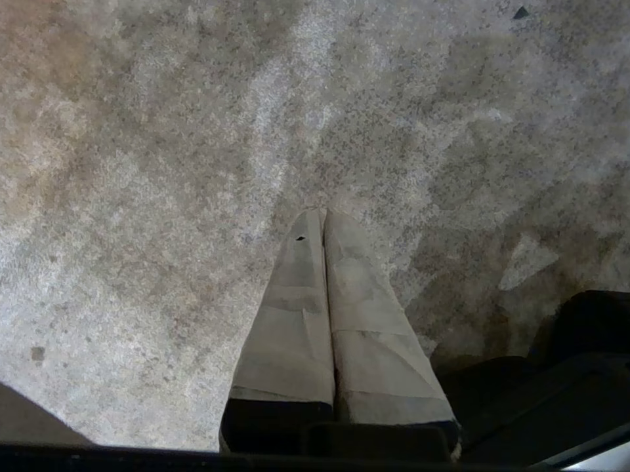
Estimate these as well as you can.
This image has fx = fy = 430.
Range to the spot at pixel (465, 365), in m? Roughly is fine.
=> About 0.54 m
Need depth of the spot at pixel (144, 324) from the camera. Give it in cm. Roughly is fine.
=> About 52 cm
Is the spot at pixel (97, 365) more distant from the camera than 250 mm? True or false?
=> True
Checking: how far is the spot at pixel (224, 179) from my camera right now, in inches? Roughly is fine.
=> About 18 in
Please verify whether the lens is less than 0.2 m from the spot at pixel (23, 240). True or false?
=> False
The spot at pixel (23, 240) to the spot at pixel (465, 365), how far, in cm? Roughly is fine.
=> About 56 cm
